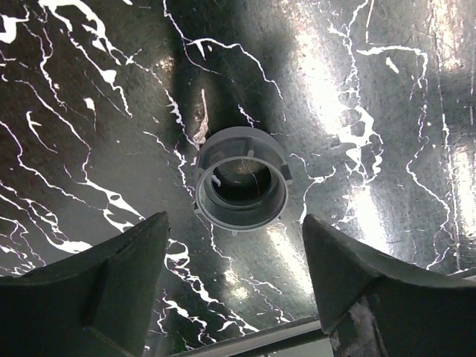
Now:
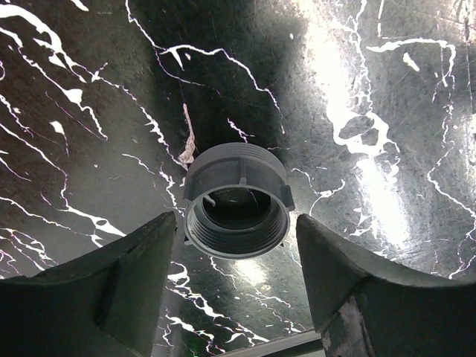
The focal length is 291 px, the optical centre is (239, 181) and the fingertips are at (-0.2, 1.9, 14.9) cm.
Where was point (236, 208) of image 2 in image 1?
[239, 188]
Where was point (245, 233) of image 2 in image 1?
[246, 209]
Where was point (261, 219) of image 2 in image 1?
[261, 197]
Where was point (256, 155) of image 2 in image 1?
[261, 137]
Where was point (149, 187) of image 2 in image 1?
[163, 165]
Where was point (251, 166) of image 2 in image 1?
[257, 144]
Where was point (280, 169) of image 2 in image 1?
[280, 152]
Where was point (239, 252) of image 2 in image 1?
[240, 224]
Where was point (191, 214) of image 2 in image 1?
[201, 185]
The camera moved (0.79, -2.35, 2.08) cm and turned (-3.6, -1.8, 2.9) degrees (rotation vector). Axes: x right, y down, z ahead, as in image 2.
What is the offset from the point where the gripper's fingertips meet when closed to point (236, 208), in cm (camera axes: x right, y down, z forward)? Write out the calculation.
Same point in image 1: (239, 188)
Lens distortion: small
With the camera's turn undone = (239, 188) rotated by (3.6, 1.8, -2.9) degrees = (248, 169)
Shift in y = 169 − 208 = -39 px
Pixels from centre = 169 − 181 = -12 px
Depth = (focal length × move down − pixels from centre × move ahead) ÷ shift = (291 × (-2.35) − (-12) × 2.08) ÷ (-39) = (-683.85 − (-24.96)) ÷ (-39) = -658.89 ÷ (-39) = 16.9 cm
Right of the camera = (x − centre x) × depth ÷ focal length = (236 − 239) × 16.9 ÷ 291 = -0.2 cm
Down from the camera = (y − centre y) × depth ÷ focal length = (208 − 181) × 16.9 ÷ 291 = 1.6 cm
Offset = (right, down, depth) − fingertips = (-0.2, 1.6, 16.9) − (-0.2, 1.9, 14.9) = (0.0, -0.3, 2.0) cm
If I closed now, would that point be between the fingertips? no
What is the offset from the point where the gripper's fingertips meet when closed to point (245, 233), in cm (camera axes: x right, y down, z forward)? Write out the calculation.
Same point in image 1: (246, 209)
Lens distortion: small
With the camera's turn undone = (246, 209) rotated by (3.6, 1.8, -2.9) degrees = (256, 190)
Shift in y = 190 − 233 = -43 px
Pixels from centre = 190 − 181 = 9 px
Depth = (focal length × move down − pixels from centre × move ahead) ÷ shift = (291 × (-2.35) − 9 × 2.08) ÷ (-43) = (-683.85 − 18.72) ÷ (-43) = -702.57 ÷ (-43) = 16.3 cm
Right of the camera = (x − centre x) × depth ÷ focal length = (245 − 239) × 16.3 ÷ 291 = 0.3 cm
Down from the camera = (y − centre y) × depth ÷ focal length = (233 − 181) × 16.3 ÷ 291 = 2.9 cm
Offset = (right, down, depth) − fingertips = (0.3, 2.9, 16.3) − (-0.2, 1.9, 14.9) = (0.5, 1.0, 1.4) cm
If I closed now, would that point be between the fingertips? maybe
